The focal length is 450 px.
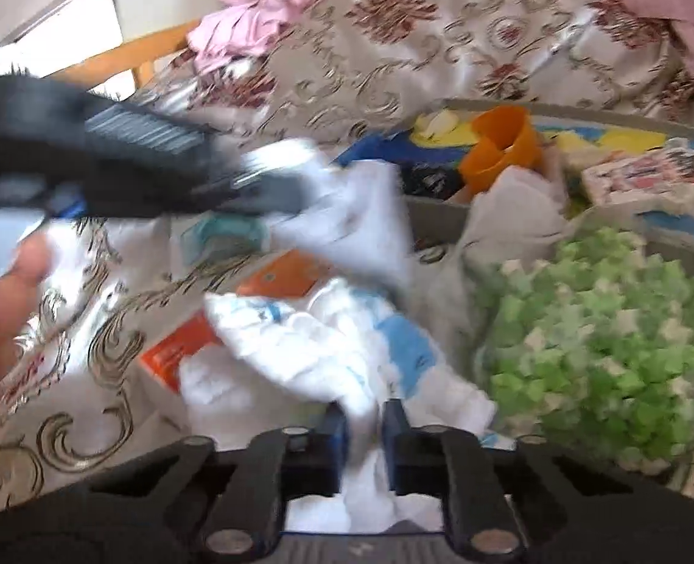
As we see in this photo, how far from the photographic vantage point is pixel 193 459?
0.076m

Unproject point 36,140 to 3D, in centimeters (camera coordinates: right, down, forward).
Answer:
(-8.7, -4.0, 10.0)

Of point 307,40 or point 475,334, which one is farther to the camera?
point 307,40

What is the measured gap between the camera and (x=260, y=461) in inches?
3.01

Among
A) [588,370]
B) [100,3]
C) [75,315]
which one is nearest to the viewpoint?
[588,370]

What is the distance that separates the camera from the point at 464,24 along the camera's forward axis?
1.869 feet

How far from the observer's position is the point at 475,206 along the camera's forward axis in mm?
279

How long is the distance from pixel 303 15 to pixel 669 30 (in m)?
0.647

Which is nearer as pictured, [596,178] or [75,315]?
[596,178]

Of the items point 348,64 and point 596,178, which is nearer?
point 596,178

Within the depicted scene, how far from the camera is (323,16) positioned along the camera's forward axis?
0.701m

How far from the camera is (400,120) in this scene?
0.520m

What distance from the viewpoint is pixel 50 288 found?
1.053 feet

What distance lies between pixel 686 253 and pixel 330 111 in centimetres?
45.7

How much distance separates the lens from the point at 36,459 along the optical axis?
0.628ft

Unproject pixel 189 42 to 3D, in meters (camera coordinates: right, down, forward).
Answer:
(-0.306, -0.464, 0.750)

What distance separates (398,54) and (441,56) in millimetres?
60

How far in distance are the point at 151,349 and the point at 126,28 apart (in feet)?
5.309

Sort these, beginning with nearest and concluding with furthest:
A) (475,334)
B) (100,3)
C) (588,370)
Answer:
(588,370) → (475,334) → (100,3)

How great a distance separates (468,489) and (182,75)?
0.771 metres

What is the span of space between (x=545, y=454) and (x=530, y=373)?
4.16 inches

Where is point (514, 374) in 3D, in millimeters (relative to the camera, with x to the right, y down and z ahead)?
(69, 38, 176)

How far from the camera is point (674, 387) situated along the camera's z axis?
14.9 cm
